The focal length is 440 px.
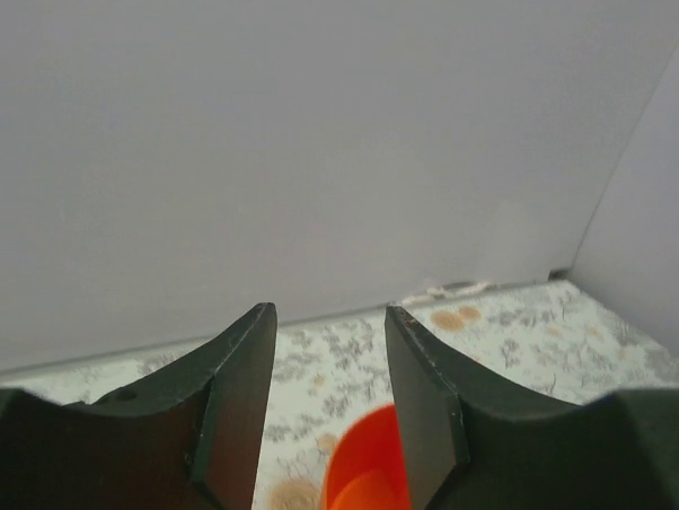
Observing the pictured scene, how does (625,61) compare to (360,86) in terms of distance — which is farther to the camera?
(625,61)

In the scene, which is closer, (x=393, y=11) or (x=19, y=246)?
(x=19, y=246)

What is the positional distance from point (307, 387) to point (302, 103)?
0.26 meters

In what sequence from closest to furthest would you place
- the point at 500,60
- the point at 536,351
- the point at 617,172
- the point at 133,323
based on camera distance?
the point at 133,323
the point at 500,60
the point at 536,351
the point at 617,172

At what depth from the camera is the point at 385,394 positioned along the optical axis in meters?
0.42

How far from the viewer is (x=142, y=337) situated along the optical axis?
45.0 centimetres

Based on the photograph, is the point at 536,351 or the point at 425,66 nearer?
the point at 425,66

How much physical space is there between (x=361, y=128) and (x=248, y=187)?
128 millimetres

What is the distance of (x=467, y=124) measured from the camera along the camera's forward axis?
0.50 meters

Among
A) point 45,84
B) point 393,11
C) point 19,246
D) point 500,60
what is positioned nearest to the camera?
point 45,84

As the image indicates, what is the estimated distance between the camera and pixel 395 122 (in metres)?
0.46

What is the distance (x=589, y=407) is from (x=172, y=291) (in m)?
0.45

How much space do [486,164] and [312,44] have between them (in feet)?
0.89

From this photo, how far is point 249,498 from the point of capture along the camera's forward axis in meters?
0.11

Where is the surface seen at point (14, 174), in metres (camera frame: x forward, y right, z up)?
(0.331, -0.248, 0.061)

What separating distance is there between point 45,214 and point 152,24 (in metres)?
0.17

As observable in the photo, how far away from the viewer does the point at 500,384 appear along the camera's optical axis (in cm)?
8.2

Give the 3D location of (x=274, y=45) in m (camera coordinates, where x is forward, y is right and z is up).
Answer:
(0.368, -0.054, 0.174)

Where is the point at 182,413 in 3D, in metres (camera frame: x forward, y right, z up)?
(0.063, -0.023, -0.023)

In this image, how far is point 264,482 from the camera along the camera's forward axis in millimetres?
327

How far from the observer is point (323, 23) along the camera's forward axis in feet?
1.23

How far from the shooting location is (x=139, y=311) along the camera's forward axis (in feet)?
1.43

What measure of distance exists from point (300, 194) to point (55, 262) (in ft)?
0.76
